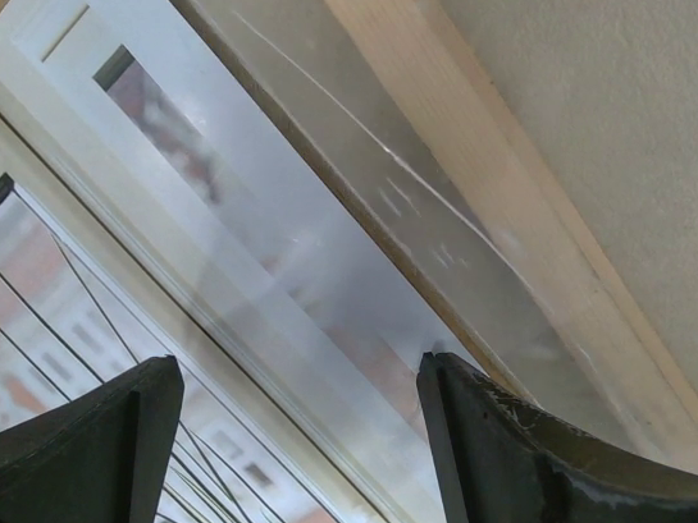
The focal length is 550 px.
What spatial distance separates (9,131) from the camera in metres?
0.15

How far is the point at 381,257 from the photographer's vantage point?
14.5 centimetres

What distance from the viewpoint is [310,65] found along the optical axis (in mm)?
133

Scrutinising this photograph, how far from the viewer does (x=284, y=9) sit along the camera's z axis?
13.0 cm

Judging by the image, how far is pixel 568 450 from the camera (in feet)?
0.27

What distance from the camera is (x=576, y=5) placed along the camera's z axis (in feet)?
0.41

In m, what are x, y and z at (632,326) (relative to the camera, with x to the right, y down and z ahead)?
(0.074, 0.017, 0.145)

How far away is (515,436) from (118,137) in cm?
12.1

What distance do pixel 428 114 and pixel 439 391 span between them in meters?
0.07

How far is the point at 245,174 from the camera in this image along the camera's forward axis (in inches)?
5.63

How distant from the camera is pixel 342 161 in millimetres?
140

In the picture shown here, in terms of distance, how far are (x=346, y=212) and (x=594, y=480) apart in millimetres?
91

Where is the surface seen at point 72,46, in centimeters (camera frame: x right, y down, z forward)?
(-7.1, -5.5, 13.9)

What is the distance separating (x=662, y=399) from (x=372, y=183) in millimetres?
98

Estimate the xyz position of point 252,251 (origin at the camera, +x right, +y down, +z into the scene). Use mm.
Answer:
(-26, -3, 149)

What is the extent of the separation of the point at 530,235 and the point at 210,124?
0.09 m

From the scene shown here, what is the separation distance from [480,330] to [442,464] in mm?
37

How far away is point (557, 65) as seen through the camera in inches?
5.05

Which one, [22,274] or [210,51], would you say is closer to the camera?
[210,51]

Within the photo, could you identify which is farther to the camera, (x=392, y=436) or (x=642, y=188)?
(x=392, y=436)
